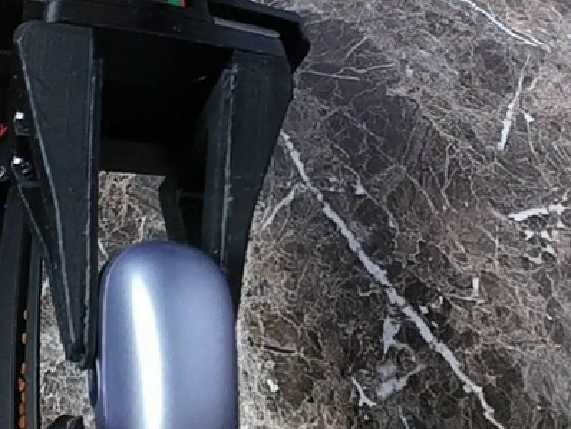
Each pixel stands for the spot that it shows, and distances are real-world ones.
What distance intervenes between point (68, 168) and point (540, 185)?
0.282 m

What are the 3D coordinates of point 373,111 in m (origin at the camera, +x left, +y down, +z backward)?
(-0.064, -0.074, -0.346)

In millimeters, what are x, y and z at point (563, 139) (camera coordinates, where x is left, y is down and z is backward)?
(-195, -49, -305)

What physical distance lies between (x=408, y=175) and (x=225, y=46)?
8.08 inches

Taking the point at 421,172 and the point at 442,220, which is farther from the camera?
the point at 421,172

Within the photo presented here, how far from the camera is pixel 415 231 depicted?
0.283 meters

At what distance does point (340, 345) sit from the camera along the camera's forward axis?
251 mm

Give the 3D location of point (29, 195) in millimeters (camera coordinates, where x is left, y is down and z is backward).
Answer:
(75, -5, -131)

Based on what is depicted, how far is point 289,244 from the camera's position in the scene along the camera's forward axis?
0.292 metres

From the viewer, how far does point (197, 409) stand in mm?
86

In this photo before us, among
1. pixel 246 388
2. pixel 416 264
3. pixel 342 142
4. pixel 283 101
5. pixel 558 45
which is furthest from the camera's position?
pixel 558 45

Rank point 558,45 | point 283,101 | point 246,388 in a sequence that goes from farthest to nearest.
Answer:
point 558,45 → point 246,388 → point 283,101

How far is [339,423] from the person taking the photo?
0.227 metres

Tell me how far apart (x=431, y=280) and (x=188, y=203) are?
16.2cm

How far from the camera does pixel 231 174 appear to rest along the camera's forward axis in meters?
0.122

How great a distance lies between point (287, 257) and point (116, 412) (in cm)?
20.2

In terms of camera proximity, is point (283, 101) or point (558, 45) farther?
point (558, 45)

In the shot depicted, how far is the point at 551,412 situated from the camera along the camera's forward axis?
0.210 metres

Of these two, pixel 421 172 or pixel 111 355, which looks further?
pixel 421 172

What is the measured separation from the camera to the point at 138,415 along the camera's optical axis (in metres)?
0.085

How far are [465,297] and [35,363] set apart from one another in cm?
25.4

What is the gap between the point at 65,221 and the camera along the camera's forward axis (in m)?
0.100
